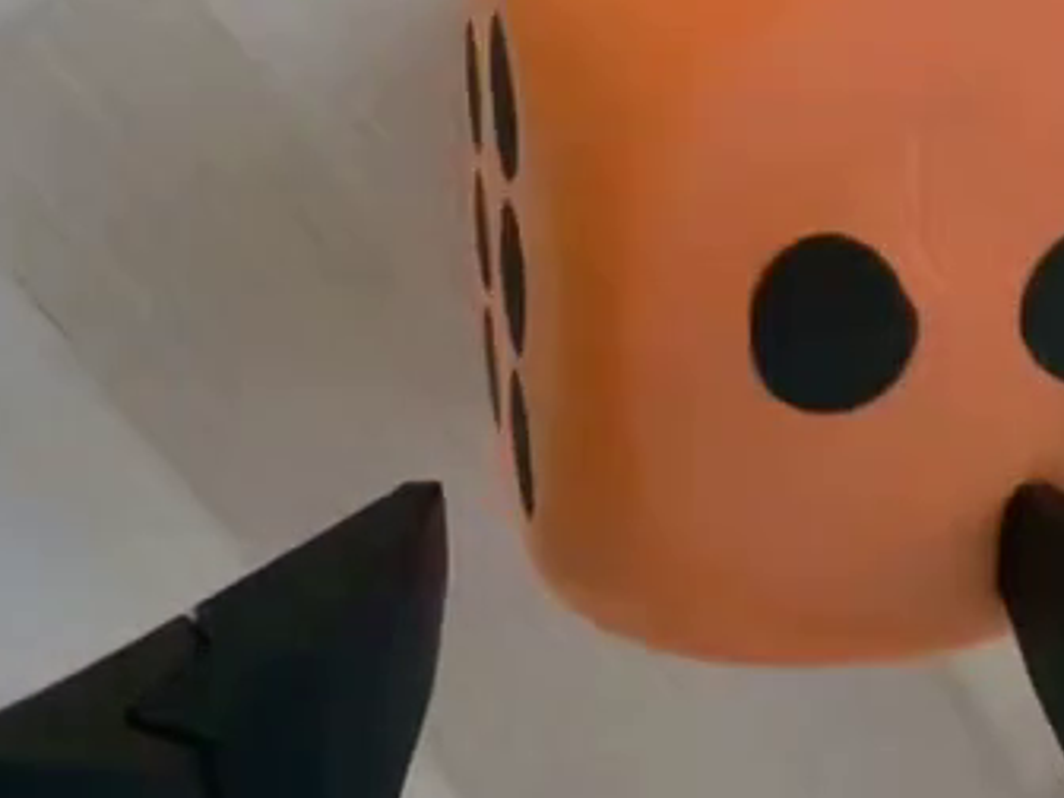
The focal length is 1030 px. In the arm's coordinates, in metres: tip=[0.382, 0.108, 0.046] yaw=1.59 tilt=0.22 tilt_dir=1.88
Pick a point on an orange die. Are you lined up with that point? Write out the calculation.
Orange die: pixel (897, 264)
Where the gripper would land: (740, 534)
Offset right in the picture ≈ 0.011 m
Offset up in the picture ≈ 0.031 m
Picture right, in the arm's axes = (cos(yaw), sin(yaw)) = (cos(1.59), sin(1.59)) = (-0.019, 1.000)
Picture up, in the arm's axes = (-sin(yaw), cos(yaw)) = (-1.000, -0.019)
Move = offset right · picture right + offset up · picture up = 0.011 · (-0.019, 1.000) + 0.031 · (-1.000, -0.019) = (-0.031, 0.010) m
Target = tip + move = (0.382, 0.108) + (-0.031, 0.010) = (0.351, 0.118) m
Length of the move = √((-0.031)² + 0.010²) = 0.033 m
Lined up (within 0.02 m)? 0.033 ≥ 0.02, so no
